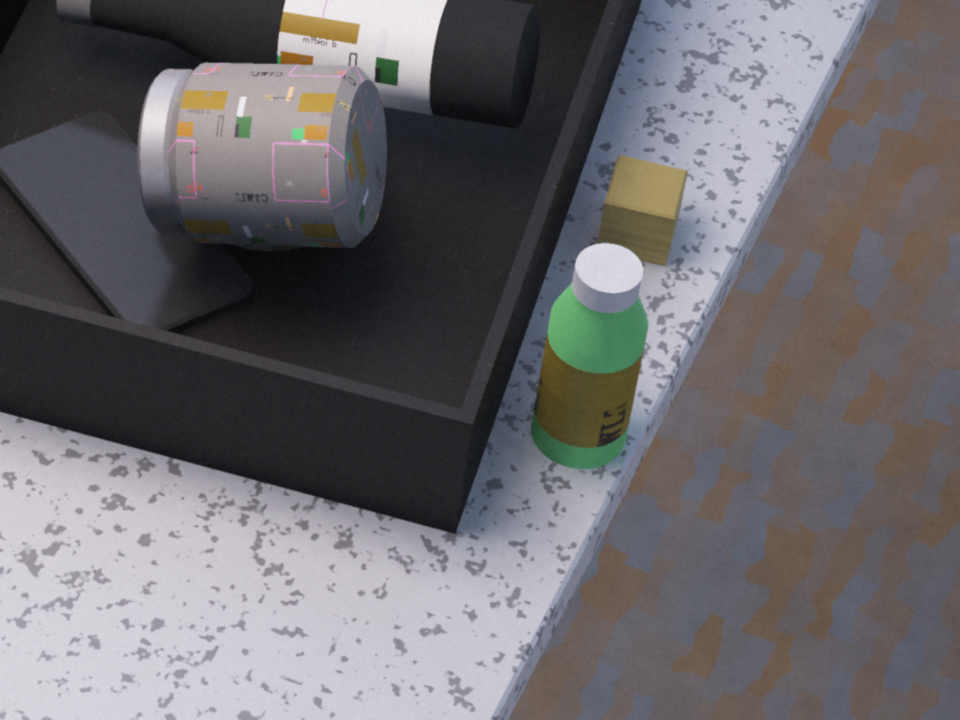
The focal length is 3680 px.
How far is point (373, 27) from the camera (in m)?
1.744
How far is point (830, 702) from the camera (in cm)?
280.1
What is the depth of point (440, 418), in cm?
160.0
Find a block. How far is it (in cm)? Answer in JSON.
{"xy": [643, 208], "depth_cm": 175.5}
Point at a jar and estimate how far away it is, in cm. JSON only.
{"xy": [263, 154], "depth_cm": 164.4}
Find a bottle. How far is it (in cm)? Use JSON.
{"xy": [591, 360], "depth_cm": 163.2}
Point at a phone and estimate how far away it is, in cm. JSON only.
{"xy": [115, 229], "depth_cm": 174.2}
